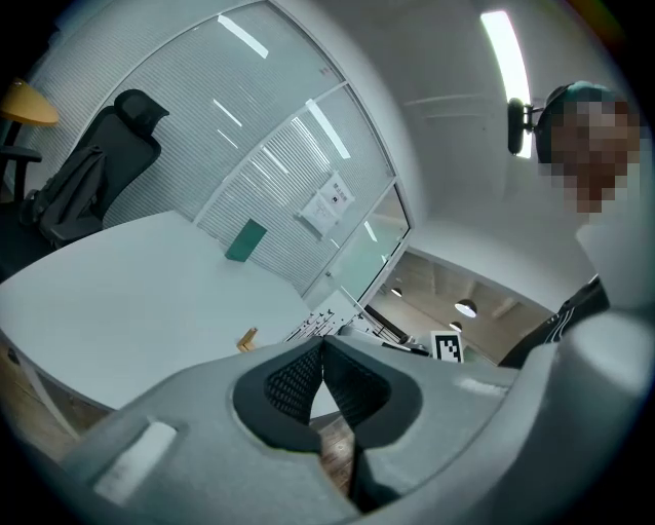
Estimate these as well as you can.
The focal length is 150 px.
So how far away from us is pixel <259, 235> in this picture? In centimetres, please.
Around 90.1 centimetres.

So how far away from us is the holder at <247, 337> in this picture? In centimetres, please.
Around 33.6 centimetres.

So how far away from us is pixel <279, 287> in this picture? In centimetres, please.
Around 104.0 centimetres.

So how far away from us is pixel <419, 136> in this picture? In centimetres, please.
Around 156.1 centimetres.

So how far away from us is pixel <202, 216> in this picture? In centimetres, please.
Around 79.0 centimetres.

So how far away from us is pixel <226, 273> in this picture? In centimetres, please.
Around 62.4 centimetres.

